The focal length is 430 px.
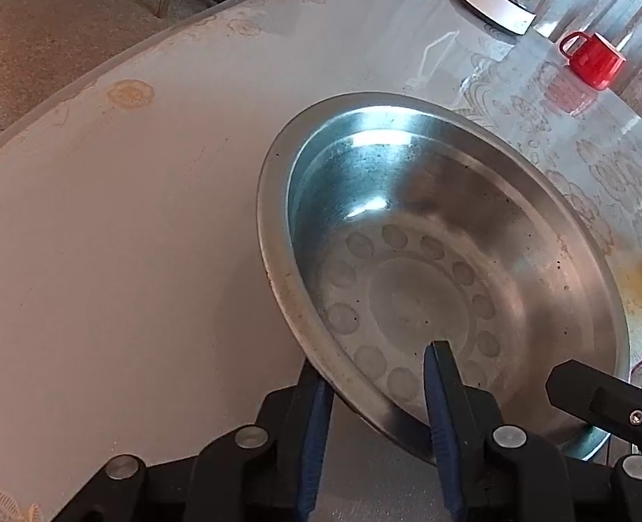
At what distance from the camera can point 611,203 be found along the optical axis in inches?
14.45

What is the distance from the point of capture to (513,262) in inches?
7.96

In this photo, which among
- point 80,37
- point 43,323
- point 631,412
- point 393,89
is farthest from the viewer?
point 80,37

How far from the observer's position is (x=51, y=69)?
1.236 metres

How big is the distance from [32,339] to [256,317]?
0.289 feet

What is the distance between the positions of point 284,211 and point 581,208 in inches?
12.34

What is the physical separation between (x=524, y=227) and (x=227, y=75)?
0.634ft

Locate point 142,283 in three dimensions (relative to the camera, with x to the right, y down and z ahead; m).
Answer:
(-0.069, 0.009, 0.155)

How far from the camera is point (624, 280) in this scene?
0.955 feet

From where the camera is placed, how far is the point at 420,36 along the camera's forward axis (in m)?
0.401

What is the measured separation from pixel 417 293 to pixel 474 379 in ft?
0.148

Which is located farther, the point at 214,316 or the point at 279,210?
the point at 214,316

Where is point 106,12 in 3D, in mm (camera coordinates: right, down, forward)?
(-999, -1072, 1513)

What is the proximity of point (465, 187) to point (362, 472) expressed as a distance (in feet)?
0.459

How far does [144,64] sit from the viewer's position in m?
0.222

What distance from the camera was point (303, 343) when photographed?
0.108 meters

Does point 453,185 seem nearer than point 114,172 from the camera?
No

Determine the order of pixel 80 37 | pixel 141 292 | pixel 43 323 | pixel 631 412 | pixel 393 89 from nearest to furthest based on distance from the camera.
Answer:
pixel 631 412
pixel 43 323
pixel 141 292
pixel 393 89
pixel 80 37

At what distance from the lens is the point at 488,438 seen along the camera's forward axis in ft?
0.244

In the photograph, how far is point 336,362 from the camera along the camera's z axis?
0.342ft

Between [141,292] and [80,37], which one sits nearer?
[141,292]

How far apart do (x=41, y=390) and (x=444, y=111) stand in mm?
206

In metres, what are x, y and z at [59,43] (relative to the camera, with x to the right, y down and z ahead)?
(-1.074, -0.829, 1.318)
